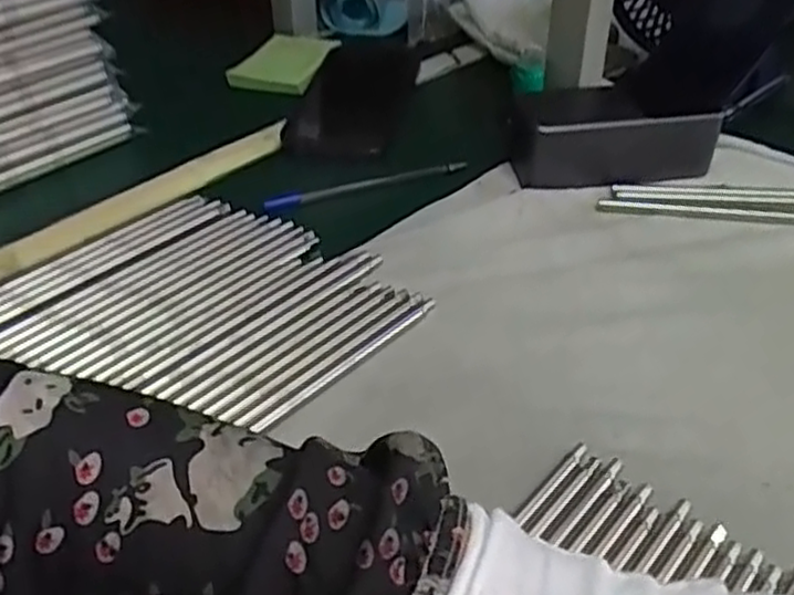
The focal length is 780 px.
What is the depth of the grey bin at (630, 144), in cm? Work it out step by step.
Edges: (510, 143), (721, 129)
Actual size across the view ≈ 14.2 cm
Size in the image = √((721 - 510)² + (143 - 129)²) = 211 px
Distance = focal length · actual size / size in the image = 780 · 14.2 / 211 = 52.5 cm
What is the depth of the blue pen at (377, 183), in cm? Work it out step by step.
Edges: (263, 207), (467, 163)
Actual size across the view ≈ 13.8 cm
Size in the image = √((467 - 263)² + (207 - 163)²) = 209 px
Distance = focal length · actual size / size in the image = 780 · 13.8 / 209 = 51.5 cm
